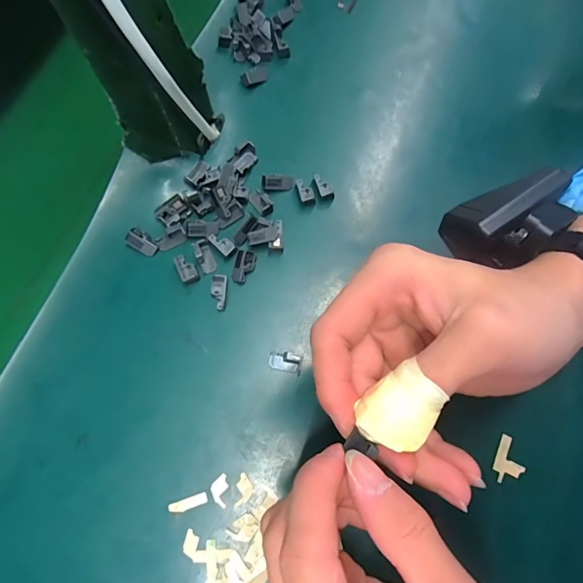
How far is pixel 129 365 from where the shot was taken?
0.249 metres

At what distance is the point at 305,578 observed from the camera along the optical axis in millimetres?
121

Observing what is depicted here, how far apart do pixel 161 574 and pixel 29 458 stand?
10.1 centimetres

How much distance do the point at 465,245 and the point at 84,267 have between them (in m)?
0.244

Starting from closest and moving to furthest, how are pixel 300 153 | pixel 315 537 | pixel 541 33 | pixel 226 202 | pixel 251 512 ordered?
pixel 315 537 < pixel 251 512 < pixel 226 202 < pixel 300 153 < pixel 541 33

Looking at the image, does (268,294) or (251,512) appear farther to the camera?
(268,294)

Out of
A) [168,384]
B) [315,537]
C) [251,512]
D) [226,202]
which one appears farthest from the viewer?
[226,202]

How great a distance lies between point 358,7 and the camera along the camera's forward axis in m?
0.357

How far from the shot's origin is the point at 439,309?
167 mm

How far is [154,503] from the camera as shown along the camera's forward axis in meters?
0.224

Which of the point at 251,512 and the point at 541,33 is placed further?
the point at 541,33

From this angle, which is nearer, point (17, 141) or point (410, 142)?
point (410, 142)

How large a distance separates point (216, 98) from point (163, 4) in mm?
101

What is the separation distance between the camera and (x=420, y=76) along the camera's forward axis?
331 millimetres

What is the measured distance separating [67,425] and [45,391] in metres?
0.026

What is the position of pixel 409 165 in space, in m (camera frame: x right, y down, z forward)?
(0.092, -0.097, 0.302)

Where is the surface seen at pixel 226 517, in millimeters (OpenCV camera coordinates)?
(-37, 129, 222)

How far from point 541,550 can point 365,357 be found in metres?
0.166

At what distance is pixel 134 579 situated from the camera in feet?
0.696

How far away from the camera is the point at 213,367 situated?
0.817ft

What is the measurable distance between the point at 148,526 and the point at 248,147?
0.258m

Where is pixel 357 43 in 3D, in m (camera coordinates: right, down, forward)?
(0.058, -0.217, 0.342)

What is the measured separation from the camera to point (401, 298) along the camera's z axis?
0.171 m
